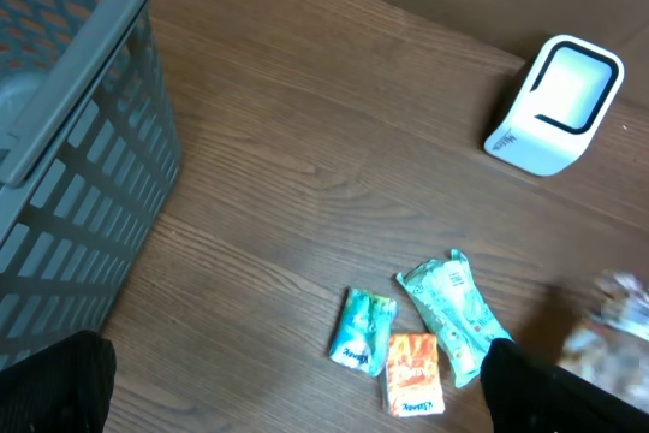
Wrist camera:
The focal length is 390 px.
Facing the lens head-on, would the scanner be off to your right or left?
Left.
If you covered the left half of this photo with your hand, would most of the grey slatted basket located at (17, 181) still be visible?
No.
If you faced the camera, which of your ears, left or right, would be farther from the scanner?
Right.
